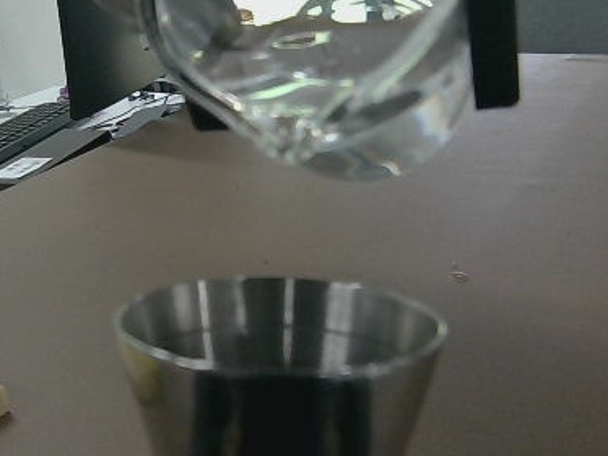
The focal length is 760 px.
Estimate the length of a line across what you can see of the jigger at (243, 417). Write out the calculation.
Actual size ≈ 3.5 cm
Edge pixels: (143, 417), (415, 417)
Size in the image = 415 - 143 = 272 px
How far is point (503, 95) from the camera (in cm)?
12.6
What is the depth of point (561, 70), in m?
1.057
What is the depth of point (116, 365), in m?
0.473
